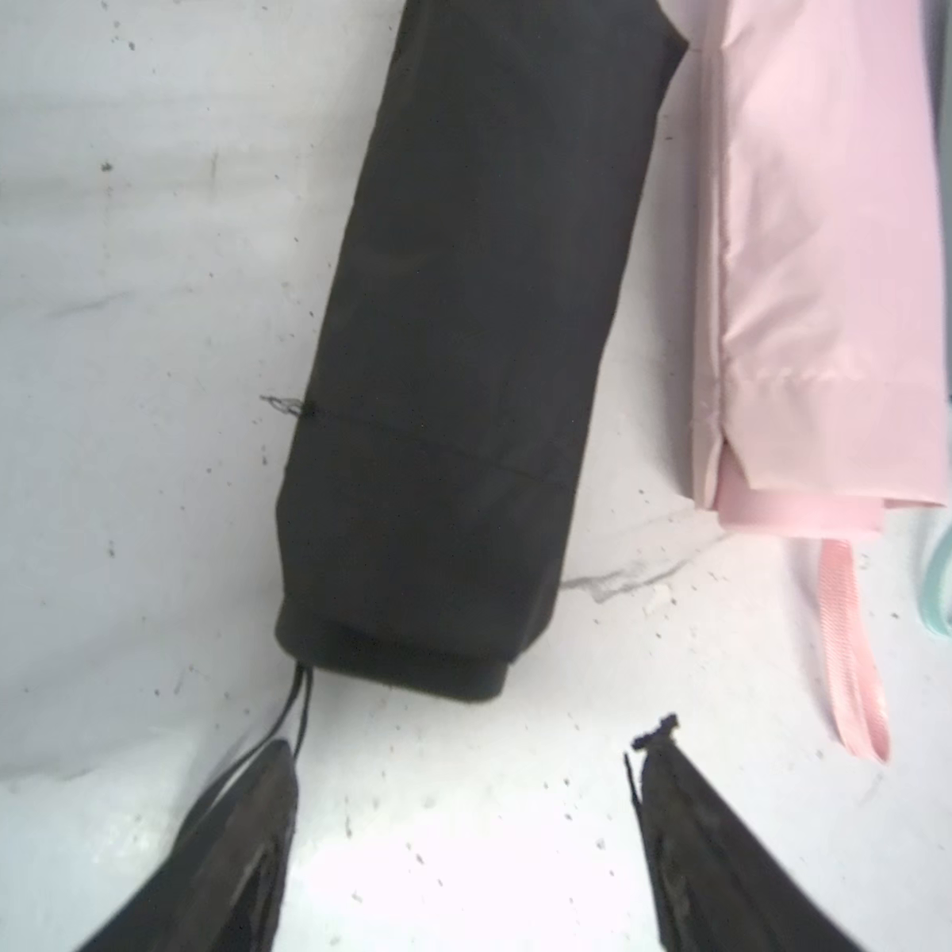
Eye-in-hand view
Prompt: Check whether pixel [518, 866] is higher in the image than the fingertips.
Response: no

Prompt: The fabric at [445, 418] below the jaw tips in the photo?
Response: no

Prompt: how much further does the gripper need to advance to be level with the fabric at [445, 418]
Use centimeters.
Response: 4.7 centimeters

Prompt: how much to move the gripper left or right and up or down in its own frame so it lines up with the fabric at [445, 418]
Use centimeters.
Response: left by 0.7 centimeters, up by 4.4 centimeters

